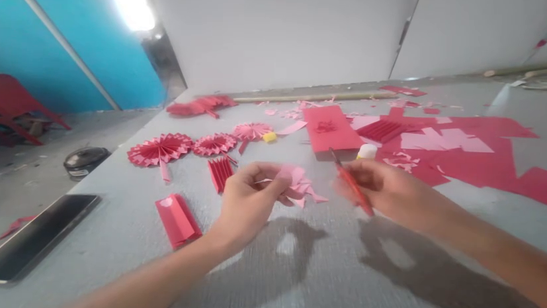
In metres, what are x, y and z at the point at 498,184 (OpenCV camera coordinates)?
(0.364, 0.064, 0.365)

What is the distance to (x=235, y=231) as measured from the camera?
21.4cm

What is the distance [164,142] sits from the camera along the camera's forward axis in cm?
52.0

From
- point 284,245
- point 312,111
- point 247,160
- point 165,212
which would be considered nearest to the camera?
point 284,245

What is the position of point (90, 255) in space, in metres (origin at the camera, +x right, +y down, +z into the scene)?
(-0.258, 0.190, 0.291)

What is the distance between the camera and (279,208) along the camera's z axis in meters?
0.343

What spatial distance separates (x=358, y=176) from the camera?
27.0cm

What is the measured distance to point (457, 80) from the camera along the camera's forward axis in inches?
32.09

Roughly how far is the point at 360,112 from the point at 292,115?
0.641 feet

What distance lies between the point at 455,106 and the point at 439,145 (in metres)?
0.292

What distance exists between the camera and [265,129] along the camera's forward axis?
21.50 inches

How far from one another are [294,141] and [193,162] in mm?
240

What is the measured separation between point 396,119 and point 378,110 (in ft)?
0.265

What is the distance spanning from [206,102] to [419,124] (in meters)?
0.655

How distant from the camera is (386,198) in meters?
0.213

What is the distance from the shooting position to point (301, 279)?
252 mm

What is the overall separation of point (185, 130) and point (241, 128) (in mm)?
165

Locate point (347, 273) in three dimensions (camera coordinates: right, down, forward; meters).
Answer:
(0.085, 0.182, 0.256)

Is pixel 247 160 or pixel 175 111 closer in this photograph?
pixel 247 160

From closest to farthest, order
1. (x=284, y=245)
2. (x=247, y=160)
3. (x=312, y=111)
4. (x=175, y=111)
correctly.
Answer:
(x=284, y=245) → (x=247, y=160) → (x=312, y=111) → (x=175, y=111)

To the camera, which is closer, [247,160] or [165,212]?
[165,212]

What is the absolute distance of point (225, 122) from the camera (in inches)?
24.15
